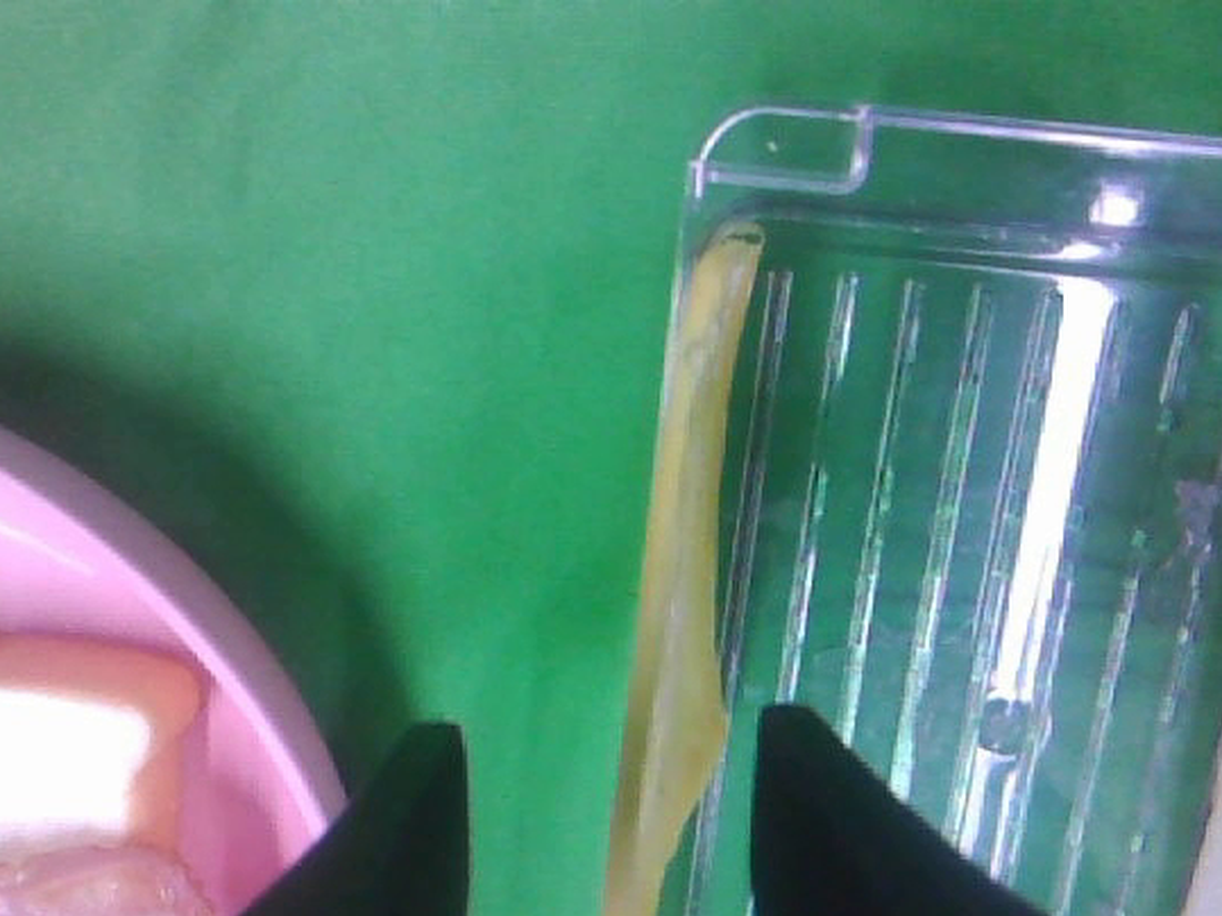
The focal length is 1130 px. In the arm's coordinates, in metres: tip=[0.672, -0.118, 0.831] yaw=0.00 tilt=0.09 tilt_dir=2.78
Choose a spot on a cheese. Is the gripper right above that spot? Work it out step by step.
Cheese: pixel (19, 747)
Going straight down, the gripper lands at: (624, 519)
Offset right in the image: about -0.099 m
Offset up in the image: about -0.032 m
Image right, in the arm's axes = (cos(yaw), sin(yaw)) = (cos(0.00), sin(0.00)) = (1.000, 0.000)
Image up, in the arm's axes = (-sin(yaw), cos(yaw)) = (0.000, 1.000)
Move = offset right * image right + offset up * image up = -0.099 * (1.000, 0.000) + (-0.032) * (0.000, 1.000) = (-0.099, -0.032) m
Target = tip + move = (0.672, -0.118) + (-0.099, -0.032) = (0.573, -0.150) m
Length of the move = sqrt((-0.099)^2 + (-0.032)^2) = 0.104 m
Lined up (within 0.02 m)? 0.104 >= 0.02, so no
